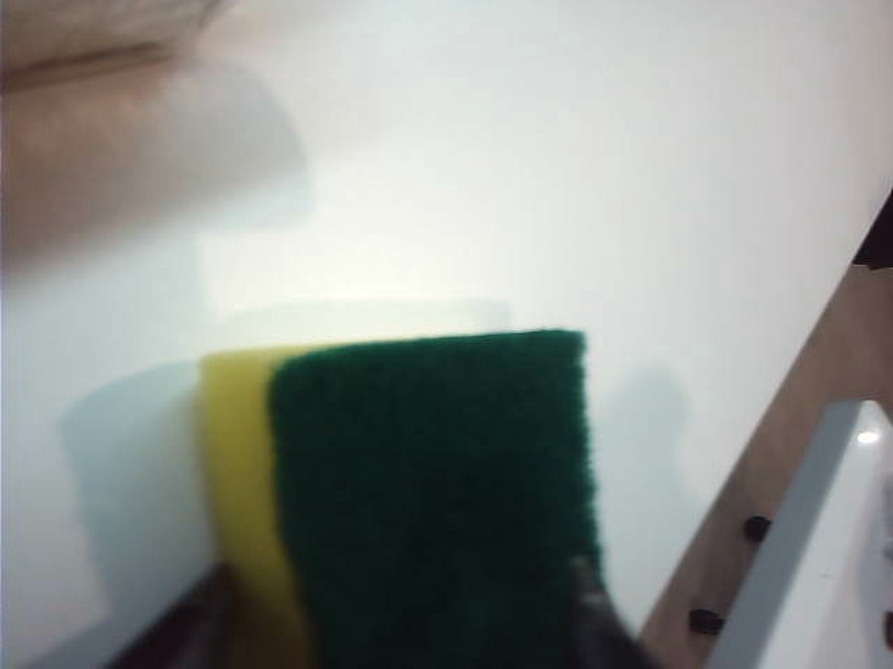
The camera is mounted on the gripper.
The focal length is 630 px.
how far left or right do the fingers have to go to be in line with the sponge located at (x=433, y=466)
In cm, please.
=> 0.5 centimeters to the right
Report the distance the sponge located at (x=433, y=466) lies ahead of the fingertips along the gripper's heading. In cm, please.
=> about 1.5 centimeters
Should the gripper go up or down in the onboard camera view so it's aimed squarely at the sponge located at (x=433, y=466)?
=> up
